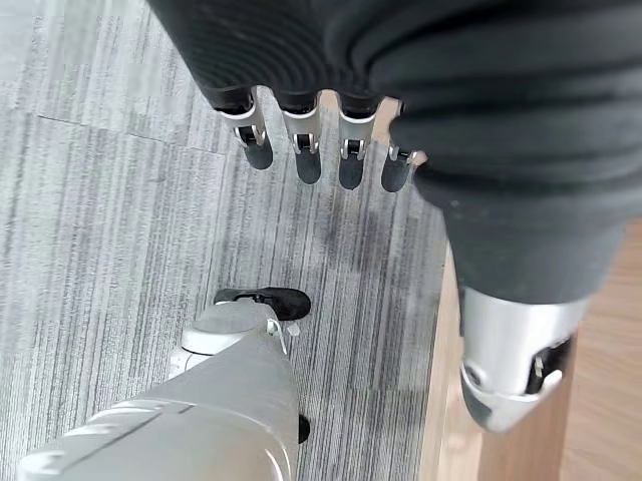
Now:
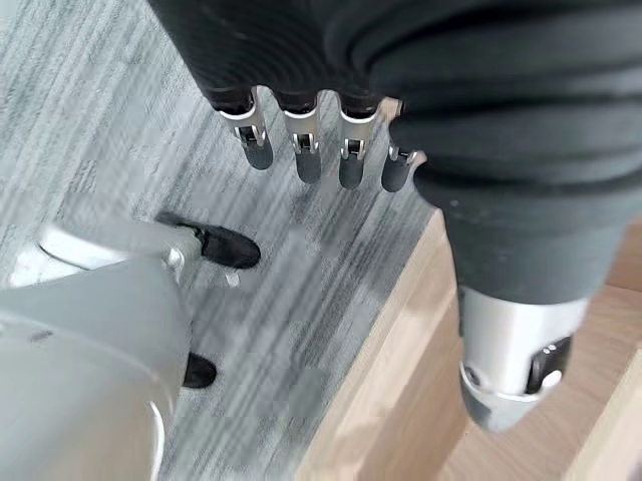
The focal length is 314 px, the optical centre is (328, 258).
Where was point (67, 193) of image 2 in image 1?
[141, 303]
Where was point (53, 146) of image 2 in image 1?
[119, 269]
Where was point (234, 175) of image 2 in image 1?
[266, 240]
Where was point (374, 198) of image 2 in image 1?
[392, 214]
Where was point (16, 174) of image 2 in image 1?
[96, 302]
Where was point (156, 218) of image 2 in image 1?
[216, 299]
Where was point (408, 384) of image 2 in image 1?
hidden
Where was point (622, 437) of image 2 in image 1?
out of view
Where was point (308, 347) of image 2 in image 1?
[382, 371]
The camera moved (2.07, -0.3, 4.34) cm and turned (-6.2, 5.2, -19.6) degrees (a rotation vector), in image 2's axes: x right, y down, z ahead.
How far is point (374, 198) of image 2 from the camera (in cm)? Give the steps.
In image 1: (392, 214)
Lens distortion: small
Without the rotation = (392, 214) rotated by (6.2, -5.2, 19.6) degrees = (381, 200)
Disparity in x = 381 - 374 = 7 px, too small to triangulate
Estimated depth: about 65.6 cm
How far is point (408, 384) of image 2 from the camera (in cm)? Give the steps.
In image 1: hidden, so can't triangulate
Estimated depth: about 70.6 cm
